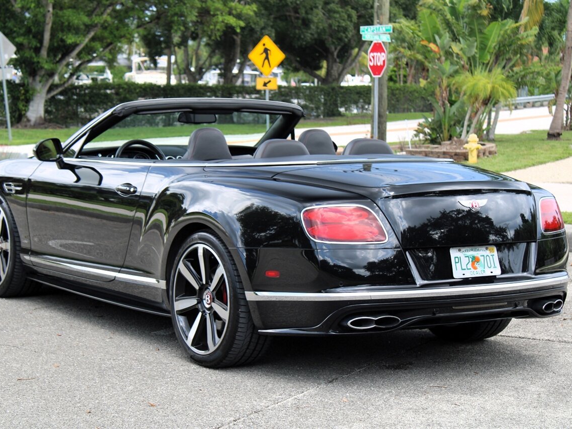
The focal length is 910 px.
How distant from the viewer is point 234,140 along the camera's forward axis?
639cm

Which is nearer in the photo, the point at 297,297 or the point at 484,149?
the point at 297,297

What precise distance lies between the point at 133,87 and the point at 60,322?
1365 inches

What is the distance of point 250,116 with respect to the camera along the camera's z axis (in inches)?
262

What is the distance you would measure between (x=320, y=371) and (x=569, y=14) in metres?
25.6

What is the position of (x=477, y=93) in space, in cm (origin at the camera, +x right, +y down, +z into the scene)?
(427, -271, 2037)

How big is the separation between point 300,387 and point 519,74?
19.6 meters

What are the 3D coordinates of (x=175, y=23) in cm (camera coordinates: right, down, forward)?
(-430, -739, 3523)

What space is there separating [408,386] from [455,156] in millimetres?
16037

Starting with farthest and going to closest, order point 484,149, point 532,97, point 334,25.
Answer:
point 532,97 > point 334,25 > point 484,149

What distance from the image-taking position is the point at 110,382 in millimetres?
4590

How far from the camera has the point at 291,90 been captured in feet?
147

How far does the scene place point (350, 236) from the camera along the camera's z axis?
434 centimetres

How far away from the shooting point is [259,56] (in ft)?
63.6

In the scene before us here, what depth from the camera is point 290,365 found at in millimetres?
4923

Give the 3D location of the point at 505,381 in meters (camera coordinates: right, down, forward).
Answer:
(1.11, 0.84, 4.62)

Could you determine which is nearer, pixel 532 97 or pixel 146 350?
pixel 146 350

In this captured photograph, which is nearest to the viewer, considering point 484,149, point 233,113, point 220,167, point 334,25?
point 220,167

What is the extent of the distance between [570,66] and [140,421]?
2715 centimetres

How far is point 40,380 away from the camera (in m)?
4.62

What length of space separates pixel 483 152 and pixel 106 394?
17521 mm

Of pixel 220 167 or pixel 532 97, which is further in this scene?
pixel 532 97

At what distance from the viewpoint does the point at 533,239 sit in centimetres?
472
